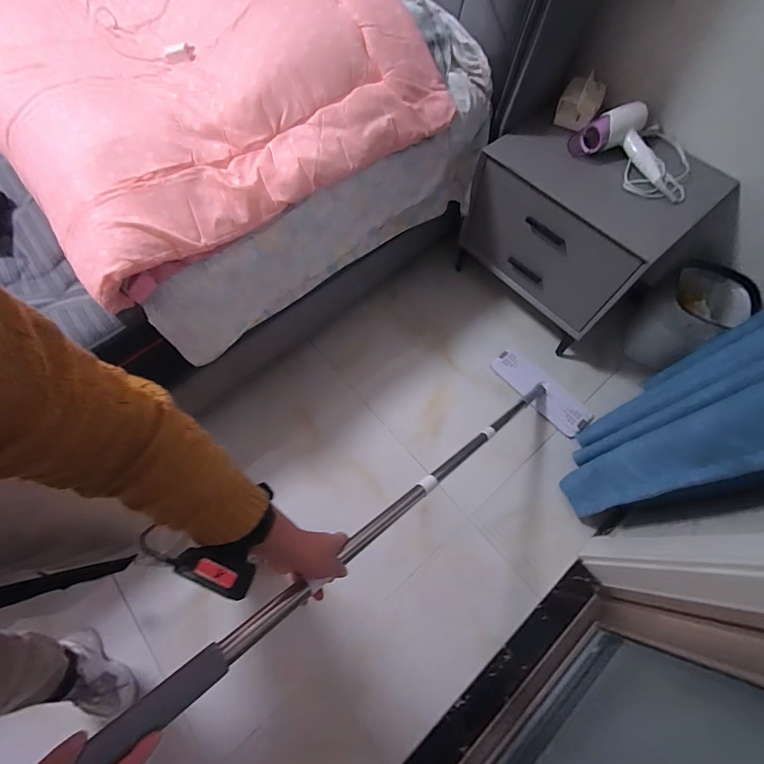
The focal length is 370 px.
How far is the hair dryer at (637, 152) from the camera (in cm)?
87.3
